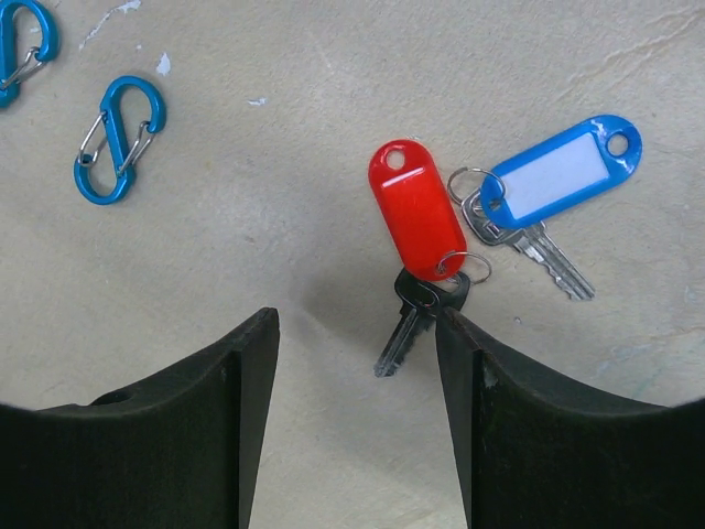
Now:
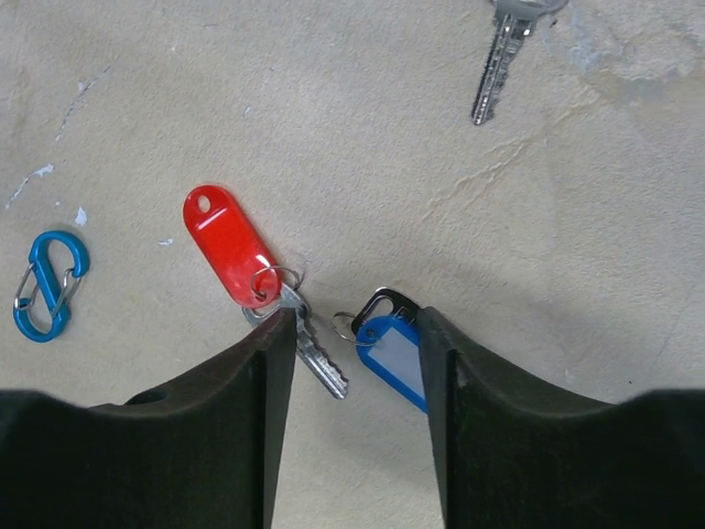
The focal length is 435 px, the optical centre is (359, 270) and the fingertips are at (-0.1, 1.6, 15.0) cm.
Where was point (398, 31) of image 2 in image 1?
out of view
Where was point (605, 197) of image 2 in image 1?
out of view
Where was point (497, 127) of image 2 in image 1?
out of view
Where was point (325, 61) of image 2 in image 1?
out of view
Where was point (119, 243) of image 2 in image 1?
[203, 98]
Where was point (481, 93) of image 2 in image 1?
out of view
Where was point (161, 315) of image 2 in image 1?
[237, 187]
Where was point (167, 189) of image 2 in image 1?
[270, 38]
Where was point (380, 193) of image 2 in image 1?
[516, 62]
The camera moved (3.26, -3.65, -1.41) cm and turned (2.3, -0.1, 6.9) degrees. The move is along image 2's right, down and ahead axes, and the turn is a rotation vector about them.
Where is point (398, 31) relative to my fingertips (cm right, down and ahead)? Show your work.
Same point in image 1: out of view, so can't triangulate
Estimated depth ≈ 13.2 cm
Right of the camera = (x - centre x) · depth / focal length = (398 - 359) · 13.2 / 435 = 1.2 cm
Down from the camera = (y - centre y) · depth / focal length = (31 - 270) · 13.2 / 435 = -7.3 cm
Offset = (right, down, depth) - fingertips = (1.2, -7.3, 13.2) - (-0.1, 1.6, 15.0) = (1.3, -8.9, -1.8) cm
Between the fingers? no
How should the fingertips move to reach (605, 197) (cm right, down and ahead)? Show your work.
Same point in image 1: out of view, so can't triangulate
Estimated depth ≈ 13.4 cm
Right of the camera = (x - centre x) · depth / focal length = (605 - 359) · 13.4 / 435 = 7.6 cm
Down from the camera = (y - centre y) · depth / focal length = (197 - 270) · 13.4 / 435 = -2.2 cm
Offset = (right, down, depth) - fingertips = (7.6, -2.2, 13.4) - (-0.1, 1.6, 15.0) = (7.7, -3.8, -1.6) cm
Between the fingers? no
